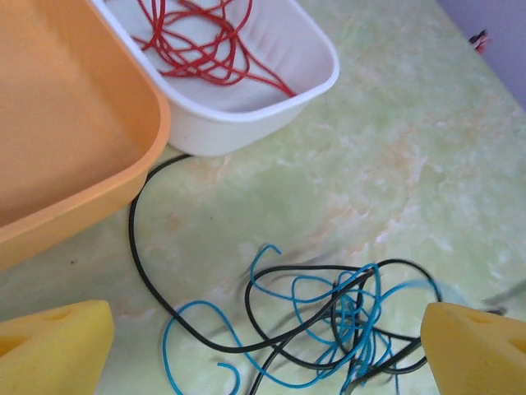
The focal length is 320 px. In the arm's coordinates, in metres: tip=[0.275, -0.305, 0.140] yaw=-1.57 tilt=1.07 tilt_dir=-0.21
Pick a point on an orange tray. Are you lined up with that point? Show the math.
Orange tray: pixel (85, 118)
Where the gripper would land if lowered straight down: (195, 339)
Gap right in the picture ~ -0.097 m
Gap up in the picture ~ 0.139 m
Picture right, in the arm's axes = (cos(yaw), sin(yaw)) = (cos(-1.57), sin(-1.57)) = (0.001, -1.000)
Picture up, in the arm's axes = (-sin(yaw), cos(yaw)) = (1.000, 0.001)
Move = gap right * picture right + gap up * picture up = -0.097 * (0.001, -1.000) + 0.139 * (1.000, 0.001) = (0.139, 0.097) m
Target = tip + move = (0.275, -0.305) + (0.139, 0.097) = (0.414, -0.208) m
Distance to move = sqrt(0.139**2 + 0.097**2) = 0.169 m
Lined up (within 0.02 m)? 0.169 >= 0.02, so no
